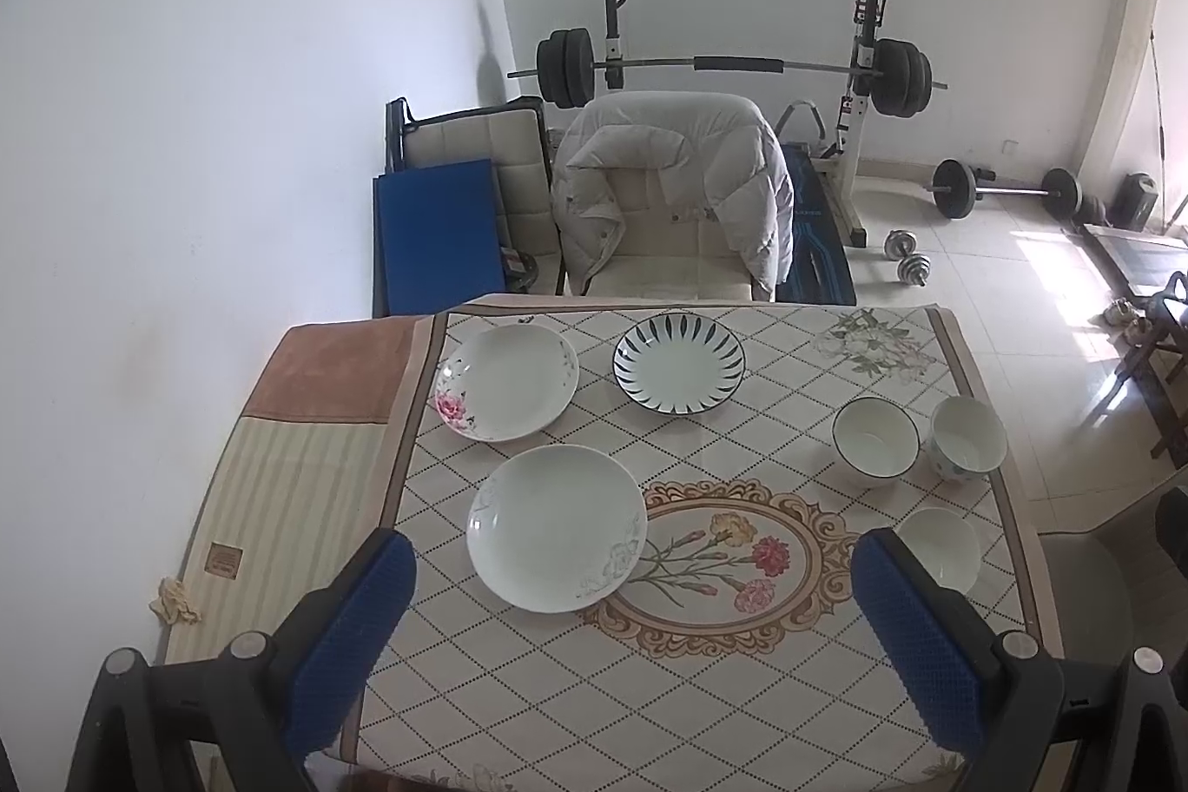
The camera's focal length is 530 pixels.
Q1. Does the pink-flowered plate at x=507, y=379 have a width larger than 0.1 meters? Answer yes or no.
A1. Yes

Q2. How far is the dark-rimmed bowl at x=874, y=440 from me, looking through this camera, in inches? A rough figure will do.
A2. 25

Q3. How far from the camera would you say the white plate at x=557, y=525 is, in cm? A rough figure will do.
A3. 60

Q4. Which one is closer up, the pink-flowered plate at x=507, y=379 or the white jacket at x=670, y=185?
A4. pink-flowered plate

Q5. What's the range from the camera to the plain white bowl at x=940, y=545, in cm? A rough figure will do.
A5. 54

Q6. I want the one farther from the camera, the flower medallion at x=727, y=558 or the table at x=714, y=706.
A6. flower medallion

